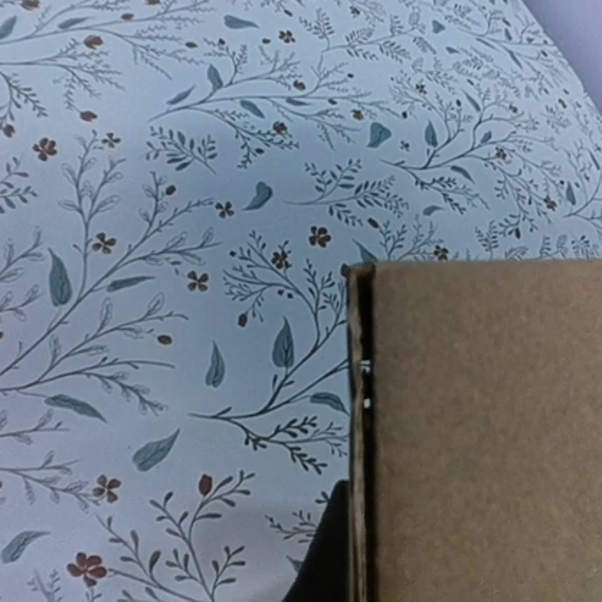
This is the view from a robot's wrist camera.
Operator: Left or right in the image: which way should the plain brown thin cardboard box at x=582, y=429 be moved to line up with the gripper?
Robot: Left.
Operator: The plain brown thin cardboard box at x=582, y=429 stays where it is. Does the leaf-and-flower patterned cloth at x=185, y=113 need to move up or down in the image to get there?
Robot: Down.
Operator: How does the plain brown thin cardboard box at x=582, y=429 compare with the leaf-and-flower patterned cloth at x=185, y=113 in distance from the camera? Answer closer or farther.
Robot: Closer.
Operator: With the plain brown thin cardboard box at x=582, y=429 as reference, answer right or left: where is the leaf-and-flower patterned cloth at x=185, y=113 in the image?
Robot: Left.
